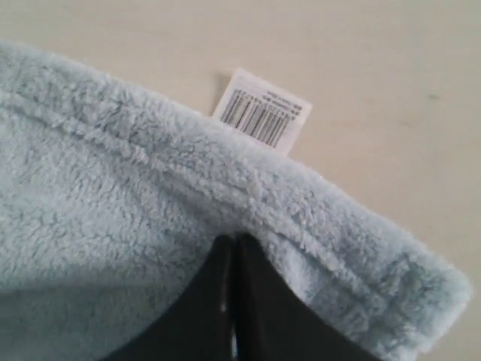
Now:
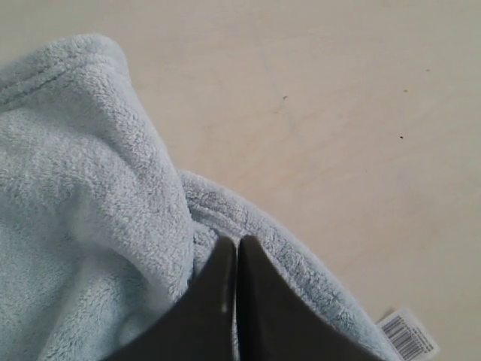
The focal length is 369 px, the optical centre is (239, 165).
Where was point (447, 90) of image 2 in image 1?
out of view
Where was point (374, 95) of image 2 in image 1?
out of view
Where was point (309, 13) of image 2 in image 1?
out of view
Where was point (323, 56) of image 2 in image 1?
out of view
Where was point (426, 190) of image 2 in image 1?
out of view
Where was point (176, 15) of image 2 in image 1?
out of view
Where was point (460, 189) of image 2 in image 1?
out of view
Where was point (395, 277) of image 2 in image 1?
out of view
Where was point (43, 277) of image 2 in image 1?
out of view
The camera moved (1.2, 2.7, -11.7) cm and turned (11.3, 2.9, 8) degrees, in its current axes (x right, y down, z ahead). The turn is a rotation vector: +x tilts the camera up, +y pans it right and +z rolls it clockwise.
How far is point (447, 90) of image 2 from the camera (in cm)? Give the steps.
Same point in image 1: out of view, so can't triangulate
Depth by eye ≈ 24.4 cm
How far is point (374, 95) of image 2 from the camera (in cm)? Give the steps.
Same point in image 1: out of view, so can't triangulate
Depth by eye ≈ 24.4 cm
